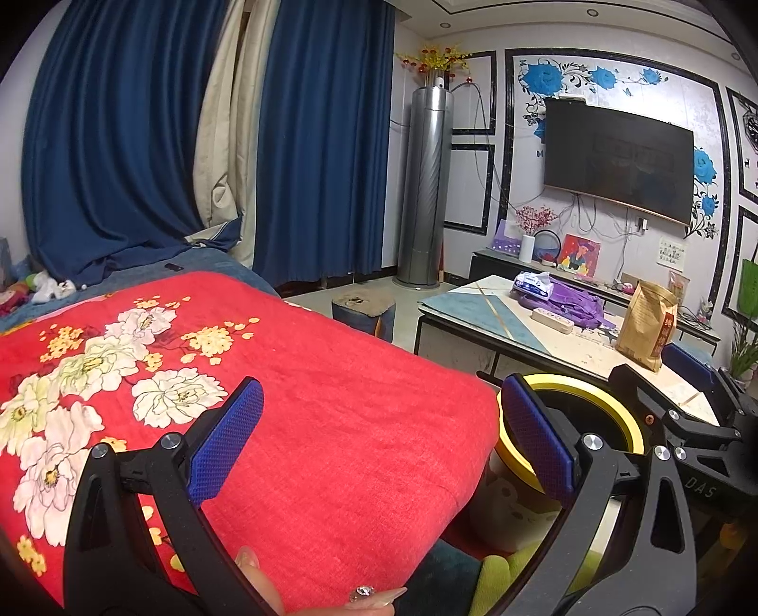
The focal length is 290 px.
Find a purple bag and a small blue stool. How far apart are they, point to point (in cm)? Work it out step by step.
Purple bag: at (582, 309), depth ≈ 92.9 cm
Small blue stool: at (367, 311), depth ≈ 142.0 cm
Difference across the image ≈ 84.4 cm
Depth difference = 142.0 - 92.9 = 49.1 cm
Straight-line distance = √(difference across the image² + depth difference²) = √(84.4² + 49.1²) = 97.6 cm
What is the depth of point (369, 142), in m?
2.056
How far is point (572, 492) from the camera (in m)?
0.051
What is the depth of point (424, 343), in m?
1.020
